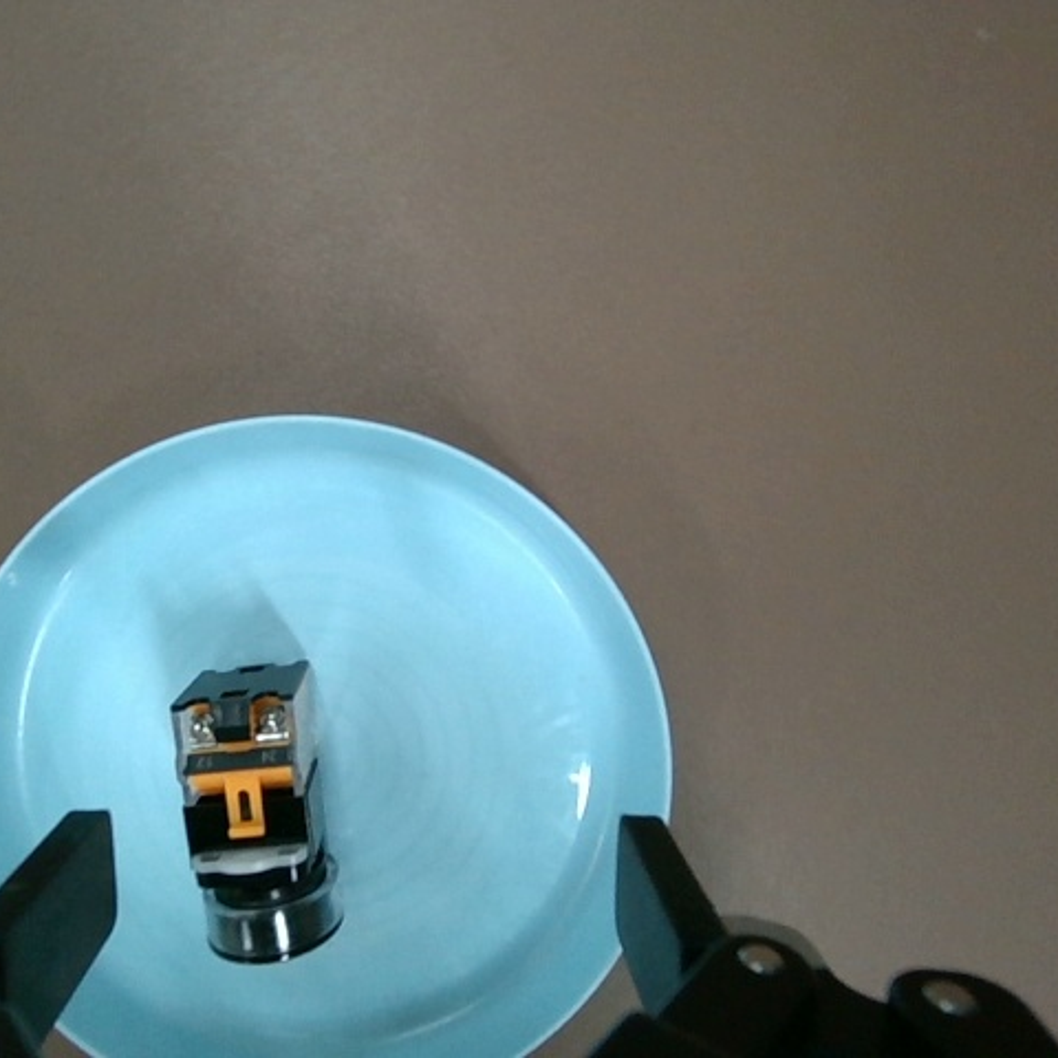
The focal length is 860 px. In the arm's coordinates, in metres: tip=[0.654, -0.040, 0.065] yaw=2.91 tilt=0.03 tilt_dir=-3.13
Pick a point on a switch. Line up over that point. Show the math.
Switch: at (250, 774)
Where the gripper would land: (373, 749)
Error right in the picture ≈ -0.028 m
Error up in the picture ≈ 0.005 m (measured parallel to the ground, though from here the point appears below the landing spot)
Picture right, in the arm's axes = (cos(yaw), sin(yaw)) = (cos(2.91), sin(2.91)) = (-0.973, 0.230)
Picture up, in the arm's axes = (-sin(yaw), cos(yaw)) = (-0.230, -0.973)
Move = error right × picture right + error up × picture up = -0.028 × (-0.973, 0.230) + 0.005 × (-0.230, -0.973) = (0.026, -0.011) m
New position = tip + move = (0.654, -0.040) + (0.026, -0.011) = (0.680, -0.051) m
Length of the move = √(0.026² + (-0.011)²) = 0.028 m
Lined up already (within 0.02 m)? 0.028 ≥ 0.02, so no
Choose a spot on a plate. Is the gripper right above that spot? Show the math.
Plate: at (455, 638)
Where the gripper would land: (373, 749)
Error right in the picture ≈ 0.023 m
Error up in the picture ≈ 0.030 m
Picture right, in the arm's axes = (cos(yaw), sin(yaw)) = (cos(2.91), sin(2.91)) = (-0.973, 0.230)
Picture up, in the arm's axes = (-sin(yaw), cos(yaw)) = (-0.230, -0.973)
Move = error right × picture right + error up × picture up = 0.023 × (-0.973, 0.230) + 0.030 × (-0.230, -0.973) = (-0.029, -0.024) m
New position = tip + move = (0.654, -0.040) + (-0.029, -0.024) = (0.625, -0.064) m
Length of the move = √((-0.029)² + (-0.024)²) = 0.038 m
Lined up (within 0.02 m)? 0.038 ≥ 0.02, so no
